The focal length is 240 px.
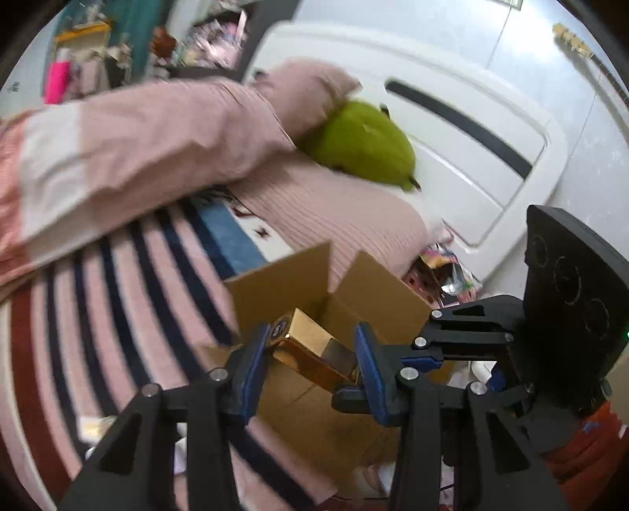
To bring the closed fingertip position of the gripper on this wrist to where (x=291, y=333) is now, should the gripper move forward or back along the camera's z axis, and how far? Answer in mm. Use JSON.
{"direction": "back", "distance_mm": 25}

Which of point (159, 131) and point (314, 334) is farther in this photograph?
point (159, 131)

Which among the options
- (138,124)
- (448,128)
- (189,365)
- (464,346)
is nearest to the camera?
(464,346)

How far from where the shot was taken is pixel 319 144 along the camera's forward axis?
60.1 cm

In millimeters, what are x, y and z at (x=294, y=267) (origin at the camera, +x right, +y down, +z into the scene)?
(-18, 2, 232)

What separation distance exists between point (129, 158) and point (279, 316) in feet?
1.257

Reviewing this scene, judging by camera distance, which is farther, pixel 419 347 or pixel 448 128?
pixel 448 128

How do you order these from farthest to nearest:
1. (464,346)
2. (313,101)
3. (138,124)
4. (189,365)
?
(313,101) > (138,124) > (189,365) > (464,346)

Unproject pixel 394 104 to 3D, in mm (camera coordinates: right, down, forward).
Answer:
(262, -521, 622)

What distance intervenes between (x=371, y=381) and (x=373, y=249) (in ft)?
1.197

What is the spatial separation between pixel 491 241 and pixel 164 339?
30.71 inches

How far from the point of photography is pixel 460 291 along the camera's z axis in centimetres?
48.3

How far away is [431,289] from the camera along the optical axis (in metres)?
0.520

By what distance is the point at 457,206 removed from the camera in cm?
59.4

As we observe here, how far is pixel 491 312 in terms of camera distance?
119 mm

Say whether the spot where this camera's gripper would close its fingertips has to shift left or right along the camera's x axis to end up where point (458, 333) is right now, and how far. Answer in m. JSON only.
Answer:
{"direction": "right", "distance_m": 0.083}

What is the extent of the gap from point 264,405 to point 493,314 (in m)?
0.268

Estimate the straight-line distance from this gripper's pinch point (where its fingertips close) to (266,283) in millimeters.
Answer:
91

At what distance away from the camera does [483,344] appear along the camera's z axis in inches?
4.04

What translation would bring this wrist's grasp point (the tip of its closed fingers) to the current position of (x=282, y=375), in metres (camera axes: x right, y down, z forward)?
(-0.040, 0.111, 0.163)

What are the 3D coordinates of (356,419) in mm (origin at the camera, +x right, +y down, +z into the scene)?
(59, 209, 275)

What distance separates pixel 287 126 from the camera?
1.580 feet

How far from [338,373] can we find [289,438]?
217 mm

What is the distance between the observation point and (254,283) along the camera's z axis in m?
0.198

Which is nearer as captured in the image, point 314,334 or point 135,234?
point 314,334

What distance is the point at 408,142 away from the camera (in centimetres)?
58.2

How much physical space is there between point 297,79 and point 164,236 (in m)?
0.450
